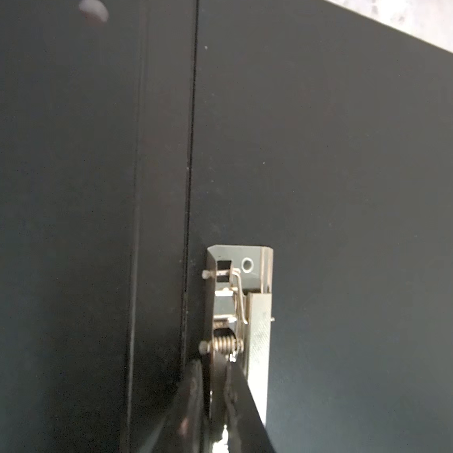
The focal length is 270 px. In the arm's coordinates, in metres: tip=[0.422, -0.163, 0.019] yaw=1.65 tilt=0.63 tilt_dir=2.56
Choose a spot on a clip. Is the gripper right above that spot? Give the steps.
Clip: pixel (242, 302)
Where the gripper would land: (210, 379)
Error right in the picture ≈ 0.009 m
Error up in the picture ≈ 0.026 m
Picture right, in the arm's axes = (cos(yaw), sin(yaw)) = (cos(1.65), sin(1.65)) = (-0.079, 0.997)
Picture up, in the arm's axes = (-sin(yaw), cos(yaw)) = (-0.997, -0.079)
Move = error right × picture right + error up × picture up = 0.009 × (-0.079, 0.997) + 0.026 × (-0.997, -0.079) = (-0.027, 0.007) m
Goal = tip + move = (0.422, -0.163) + (-0.027, 0.007) = (0.395, -0.156) m
Distance to move = √((-0.027)² + 0.007²) = 0.028 m
Lined up (within 0.02 m)? 0.028 ≥ 0.02, so no
